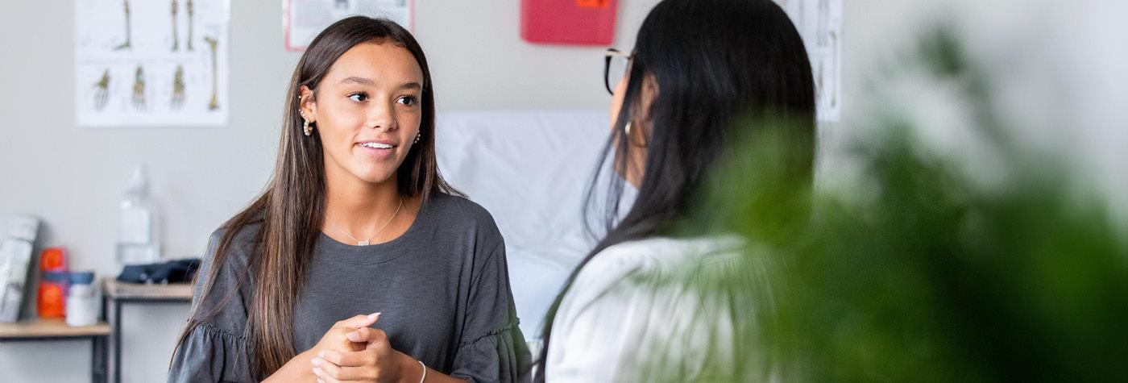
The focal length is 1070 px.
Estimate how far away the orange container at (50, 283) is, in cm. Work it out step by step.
Edges: (55, 246), (50, 319)
Real size ≈ 20.1 cm
Size in pixels = √((55 - 50)² + (319 - 246)²) = 73 px
Distance from the camera = focal length · real size / size in pixels = 1070 · 20.1 / 73 = 294.6 cm
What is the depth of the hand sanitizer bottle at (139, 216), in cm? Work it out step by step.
Edges: (139, 165), (139, 264)
Real size ≈ 28.2 cm
Size in pixels = 264 - 165 = 99 px
Distance from the camera = focal length · real size / size in pixels = 1070 · 28.2 / 99 = 304.8 cm
